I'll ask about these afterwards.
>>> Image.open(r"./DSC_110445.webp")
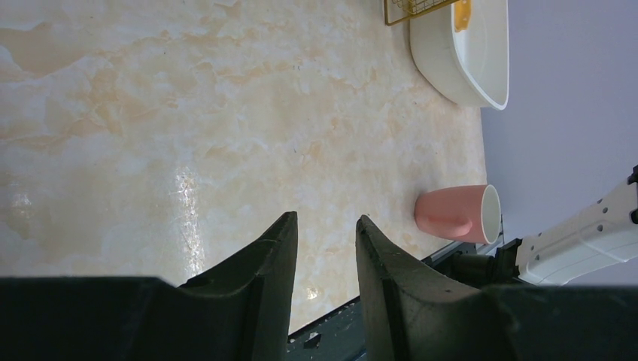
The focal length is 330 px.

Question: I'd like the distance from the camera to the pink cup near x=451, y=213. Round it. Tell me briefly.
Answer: Estimated at 44cm.

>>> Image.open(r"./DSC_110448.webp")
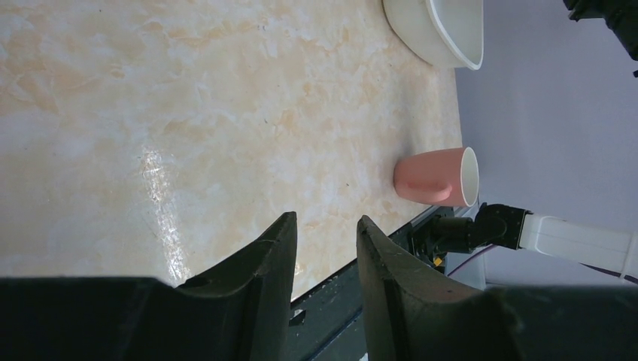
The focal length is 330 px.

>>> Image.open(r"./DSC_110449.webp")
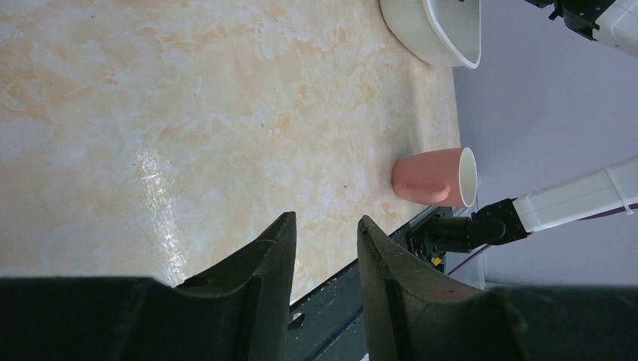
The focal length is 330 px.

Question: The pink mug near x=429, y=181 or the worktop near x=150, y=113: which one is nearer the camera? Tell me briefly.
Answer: The worktop is nearer the lens.

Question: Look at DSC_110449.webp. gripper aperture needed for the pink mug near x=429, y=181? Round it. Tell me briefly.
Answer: About 7cm across.

